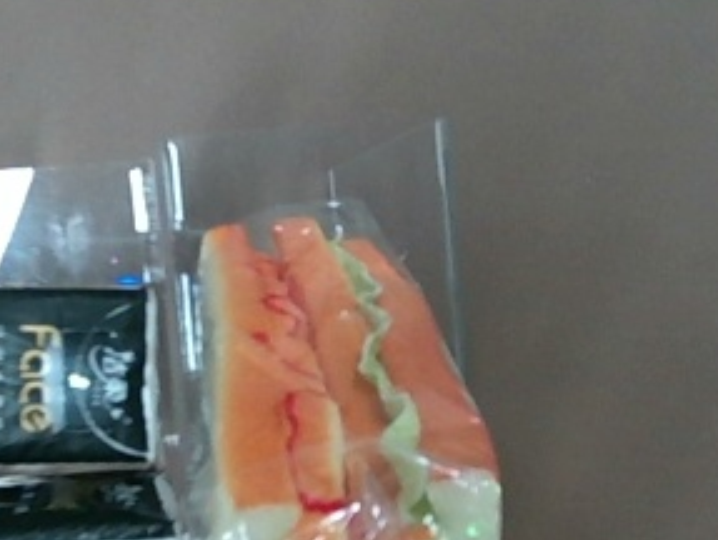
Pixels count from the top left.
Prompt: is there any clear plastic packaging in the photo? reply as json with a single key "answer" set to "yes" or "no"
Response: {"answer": "yes"}

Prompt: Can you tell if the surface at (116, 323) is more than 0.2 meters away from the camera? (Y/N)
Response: Y.

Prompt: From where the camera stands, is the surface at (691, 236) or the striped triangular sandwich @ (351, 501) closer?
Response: The striped triangular sandwich @ (351, 501).

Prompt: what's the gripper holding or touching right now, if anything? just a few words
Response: nothing, no gripper in view

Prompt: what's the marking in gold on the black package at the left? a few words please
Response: the word "face", turned sideways

